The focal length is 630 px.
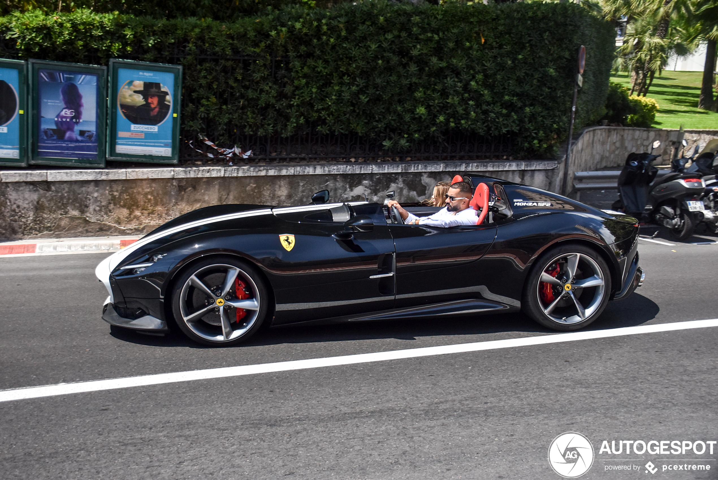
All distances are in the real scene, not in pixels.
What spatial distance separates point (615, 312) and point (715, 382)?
4.80ft

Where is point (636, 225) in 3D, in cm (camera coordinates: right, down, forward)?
(231, -12, 527)

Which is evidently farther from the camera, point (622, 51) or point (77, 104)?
point (622, 51)

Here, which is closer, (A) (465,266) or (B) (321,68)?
(A) (465,266)

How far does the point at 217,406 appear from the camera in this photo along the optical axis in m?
3.61

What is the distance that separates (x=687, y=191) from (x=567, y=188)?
2850 millimetres

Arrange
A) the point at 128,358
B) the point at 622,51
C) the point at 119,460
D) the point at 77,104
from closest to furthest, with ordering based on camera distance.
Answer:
the point at 119,460 < the point at 128,358 < the point at 77,104 < the point at 622,51

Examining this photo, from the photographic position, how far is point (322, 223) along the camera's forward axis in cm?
477

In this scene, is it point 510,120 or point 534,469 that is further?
point 510,120

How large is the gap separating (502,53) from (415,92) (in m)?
1.64

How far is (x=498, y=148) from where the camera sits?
35.6 ft

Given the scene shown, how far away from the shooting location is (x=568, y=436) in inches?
131

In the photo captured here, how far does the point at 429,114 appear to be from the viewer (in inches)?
399

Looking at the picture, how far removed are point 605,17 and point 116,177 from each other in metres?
24.7

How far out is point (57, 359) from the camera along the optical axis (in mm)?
4270

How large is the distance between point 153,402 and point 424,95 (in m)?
7.47

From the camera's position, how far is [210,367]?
414 cm

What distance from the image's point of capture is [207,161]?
9336 millimetres

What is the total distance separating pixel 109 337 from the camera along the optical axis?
4.69 meters

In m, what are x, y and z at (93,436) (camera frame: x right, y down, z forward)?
(-1.37, 1.01, 3.26)

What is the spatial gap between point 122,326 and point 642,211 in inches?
300

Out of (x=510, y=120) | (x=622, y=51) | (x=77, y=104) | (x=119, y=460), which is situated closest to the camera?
(x=119, y=460)

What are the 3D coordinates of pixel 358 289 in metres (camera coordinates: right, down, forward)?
(-0.01, 0.36, 4.58)
